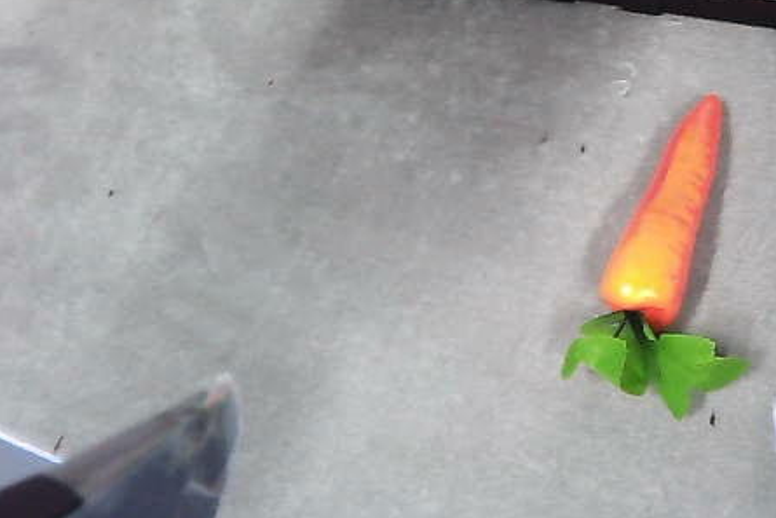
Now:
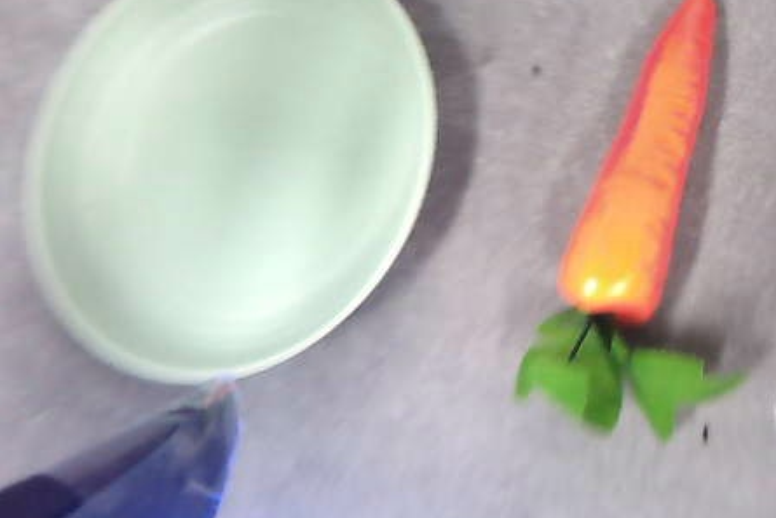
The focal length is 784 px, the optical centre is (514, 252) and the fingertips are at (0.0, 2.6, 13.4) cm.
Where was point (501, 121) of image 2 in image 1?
[553, 183]
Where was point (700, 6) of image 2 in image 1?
[711, 105]
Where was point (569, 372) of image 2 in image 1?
[612, 343]
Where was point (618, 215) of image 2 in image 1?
[649, 239]
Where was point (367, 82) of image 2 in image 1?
[445, 154]
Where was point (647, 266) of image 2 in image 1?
[671, 277]
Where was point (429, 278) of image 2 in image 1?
[490, 298]
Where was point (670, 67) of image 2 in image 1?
[689, 142]
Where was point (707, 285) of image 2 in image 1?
[714, 307]
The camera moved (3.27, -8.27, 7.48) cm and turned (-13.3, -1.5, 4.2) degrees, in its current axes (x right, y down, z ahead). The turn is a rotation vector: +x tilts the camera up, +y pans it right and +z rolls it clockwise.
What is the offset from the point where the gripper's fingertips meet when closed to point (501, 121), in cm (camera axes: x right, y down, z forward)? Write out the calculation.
In image 1: (553, 183)
Lens distortion: small
Without the rotation = (553, 183) rotated by (13.3, 1.5, -4.2) degrees = (564, -12)
Shift in y = -12 − 121 = -133 px
Pixels from centre = -12 − 252 = -264 px
Depth = (focal length × move down − pixels from centre × move ahead) ÷ shift = (784 × (-8.27) − (-264) × 7.48) ÷ (-133) = (-6483.68 − (-1974.72)) ÷ (-133) = -4508.96 ÷ (-133) = 33.9 cm
Right of the camera = (x − centre x) × depth ÷ focal length = (501 − 514) × 33.9 ÷ 784 = -0.6 cm
Down from the camera = (y − centre y) × depth ÷ focal length = (121 − 252) × 33.9 ÷ 784 = -5.7 cm
Offset = (right, down, depth) − fingertips = (-0.6, -5.7, 33.9) − (0.0, 2.6, 13.4) = (-0.6, -8.3, 20.5) cm
Between the fingers? no
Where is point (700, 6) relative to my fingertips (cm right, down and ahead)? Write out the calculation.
In image 1: (711, 105)
Lens distortion: small
Without the rotation = (711, 105) rotated by (13.3, 1.5, -4.2) degrees = (730, -114)
Shift in y = -114 − 6 = -120 px
Pixels from centre = -114 − 252 = -366 px
Depth = (focal length × move down − pixels from centre × move ahead) ÷ shift = (784 × (-8.27) − (-366) × 7.48) ÷ (-120) = (-6483.68 − (-2737.68)) ÷ (-120) = -3746 ÷ (-120) = 31.2 cm
Right of the camera = (x − centre x) × depth ÷ focal length = (700 − 514) × 31.2 ÷ 784 = 7.4 cm
Down from the camera = (y − centre y) × depth ÷ focal length = (6 − 252) × 31.2 ÷ 784 = -9.8 cm
Offset = (right, down, depth) − fingertips = (7.4, -9.8, 31.2) − (0.0, 2.6, 13.4) = (7.4, -12.4, 17.8) cm
Between the fingers? no
